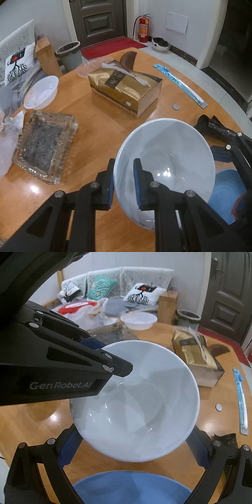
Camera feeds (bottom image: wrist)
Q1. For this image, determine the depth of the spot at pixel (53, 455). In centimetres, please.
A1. 5.5

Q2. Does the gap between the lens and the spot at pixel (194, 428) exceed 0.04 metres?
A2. yes

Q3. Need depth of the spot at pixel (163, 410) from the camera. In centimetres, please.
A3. 13.2

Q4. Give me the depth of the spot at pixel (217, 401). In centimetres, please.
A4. 21.2

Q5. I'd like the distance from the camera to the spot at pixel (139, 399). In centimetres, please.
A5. 14.7

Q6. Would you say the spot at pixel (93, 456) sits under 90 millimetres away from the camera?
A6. no

